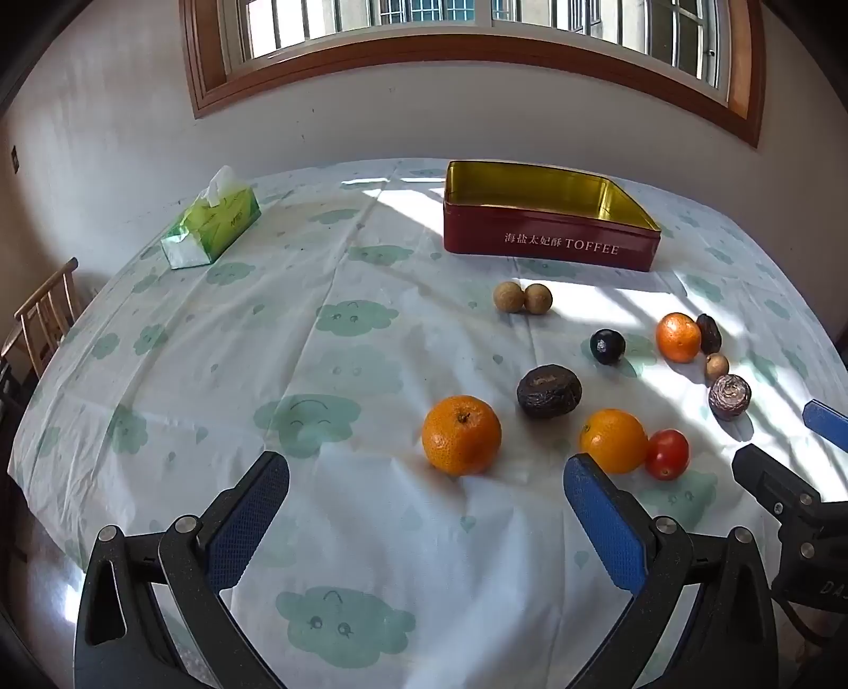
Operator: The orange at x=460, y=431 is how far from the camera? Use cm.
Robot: 15.2 cm
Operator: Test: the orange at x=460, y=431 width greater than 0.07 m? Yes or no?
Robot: no
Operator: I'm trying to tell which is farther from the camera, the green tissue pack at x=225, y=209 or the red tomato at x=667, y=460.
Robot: the green tissue pack
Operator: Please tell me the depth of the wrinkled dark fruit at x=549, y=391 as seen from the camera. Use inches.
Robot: 6.5 in
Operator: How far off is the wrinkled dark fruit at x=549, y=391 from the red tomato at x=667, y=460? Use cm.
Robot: 8.3 cm
